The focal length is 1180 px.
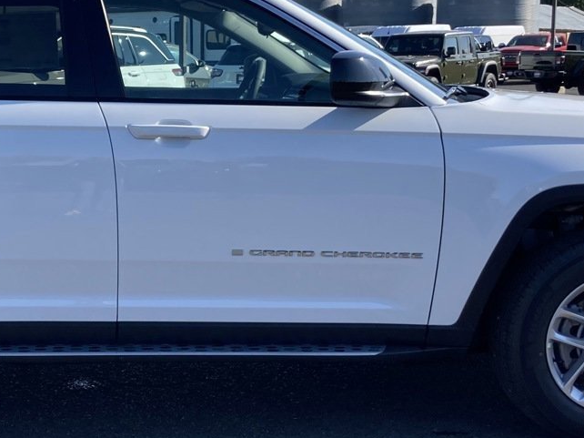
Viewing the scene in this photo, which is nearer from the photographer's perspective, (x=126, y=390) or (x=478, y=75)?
(x=126, y=390)

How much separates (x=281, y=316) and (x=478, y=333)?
2.73ft

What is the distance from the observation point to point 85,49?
14.7 feet

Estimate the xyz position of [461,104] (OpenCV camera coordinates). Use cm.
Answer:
(64, -44, 468)

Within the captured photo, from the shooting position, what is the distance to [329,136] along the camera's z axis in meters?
4.47

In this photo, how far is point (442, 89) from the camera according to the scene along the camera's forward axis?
487 cm

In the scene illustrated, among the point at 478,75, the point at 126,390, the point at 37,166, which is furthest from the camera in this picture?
the point at 478,75

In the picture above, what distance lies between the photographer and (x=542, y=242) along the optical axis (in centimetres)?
491

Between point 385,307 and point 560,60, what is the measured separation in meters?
29.2

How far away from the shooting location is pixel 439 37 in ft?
111

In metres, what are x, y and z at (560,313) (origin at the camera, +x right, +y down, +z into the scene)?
(1.02, 0.36, 4.72)

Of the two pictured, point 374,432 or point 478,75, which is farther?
point 478,75

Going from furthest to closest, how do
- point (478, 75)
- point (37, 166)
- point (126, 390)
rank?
point (478, 75) > point (126, 390) > point (37, 166)

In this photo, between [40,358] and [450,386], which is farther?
[450,386]

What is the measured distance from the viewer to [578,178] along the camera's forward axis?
4622mm

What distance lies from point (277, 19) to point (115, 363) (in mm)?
2118

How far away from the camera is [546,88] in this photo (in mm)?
32525

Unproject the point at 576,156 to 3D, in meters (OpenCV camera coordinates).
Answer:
(1.06, -0.24, 4.64)

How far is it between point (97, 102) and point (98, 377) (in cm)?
173

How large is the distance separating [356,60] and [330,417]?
164 cm

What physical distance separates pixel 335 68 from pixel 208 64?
51 cm

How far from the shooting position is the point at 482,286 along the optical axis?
4.65m

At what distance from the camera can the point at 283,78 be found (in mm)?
4547
